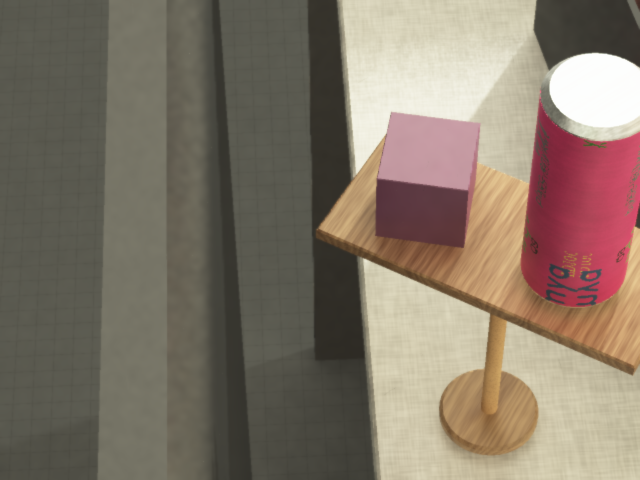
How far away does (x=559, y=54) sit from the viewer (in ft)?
4.131

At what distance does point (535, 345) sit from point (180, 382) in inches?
20.60

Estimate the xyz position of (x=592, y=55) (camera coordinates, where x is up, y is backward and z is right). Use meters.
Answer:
(0.085, -0.894, 0.125)

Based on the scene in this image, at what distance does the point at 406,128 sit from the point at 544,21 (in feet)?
1.077

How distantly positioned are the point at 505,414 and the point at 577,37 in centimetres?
25.0

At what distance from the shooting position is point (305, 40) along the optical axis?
2.596 meters

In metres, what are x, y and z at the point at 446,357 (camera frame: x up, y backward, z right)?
(-0.069, -1.150, 0.075)

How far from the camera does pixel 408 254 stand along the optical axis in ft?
3.257

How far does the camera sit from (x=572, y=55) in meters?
1.228

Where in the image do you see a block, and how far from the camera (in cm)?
[426, 179], 96.4 cm

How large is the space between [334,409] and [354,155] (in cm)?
101.3

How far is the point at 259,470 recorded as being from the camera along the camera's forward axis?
7.157 feet

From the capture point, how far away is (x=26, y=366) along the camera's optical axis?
2272mm

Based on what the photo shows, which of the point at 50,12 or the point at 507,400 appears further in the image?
the point at 50,12

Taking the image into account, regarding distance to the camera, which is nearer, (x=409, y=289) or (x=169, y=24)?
(x=169, y=24)

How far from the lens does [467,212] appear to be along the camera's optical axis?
3.211 feet

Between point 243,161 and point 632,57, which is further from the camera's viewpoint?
point 243,161

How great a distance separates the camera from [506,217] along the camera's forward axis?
1.007 metres
